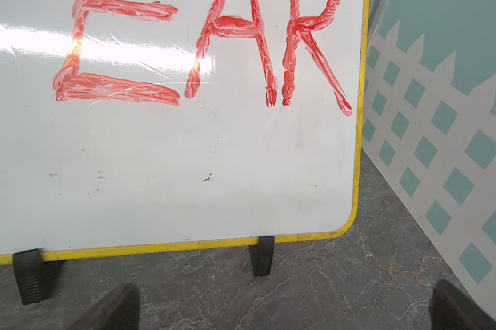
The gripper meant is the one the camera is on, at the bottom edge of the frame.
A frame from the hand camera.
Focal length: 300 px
Question: How far ahead of the fingertips, along the gripper's axis, is the whiteboard located at (29, 167)?
Answer: 9.8cm

Question: sideways offset the whiteboard located at (29, 167) vs gripper
Answer: 16.4cm to the left

